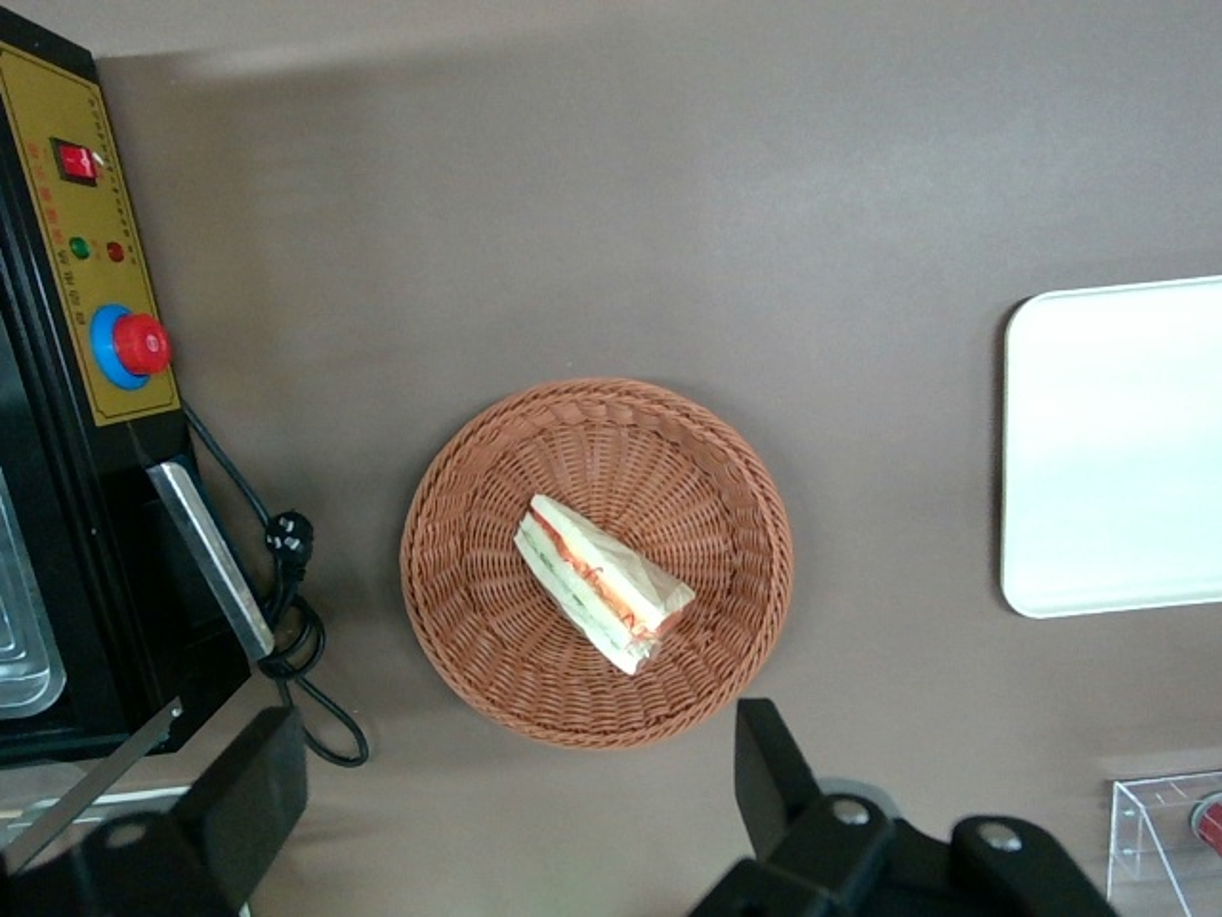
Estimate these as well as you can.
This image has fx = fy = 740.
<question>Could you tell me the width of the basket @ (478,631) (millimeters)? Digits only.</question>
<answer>292</answer>
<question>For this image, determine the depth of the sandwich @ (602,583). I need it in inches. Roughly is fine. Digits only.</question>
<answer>20</answer>
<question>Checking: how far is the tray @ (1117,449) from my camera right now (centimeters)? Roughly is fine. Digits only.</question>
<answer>59</answer>
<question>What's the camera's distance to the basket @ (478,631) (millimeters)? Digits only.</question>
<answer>599</answer>
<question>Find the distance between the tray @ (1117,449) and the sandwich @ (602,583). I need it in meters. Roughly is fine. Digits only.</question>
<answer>0.43</answer>
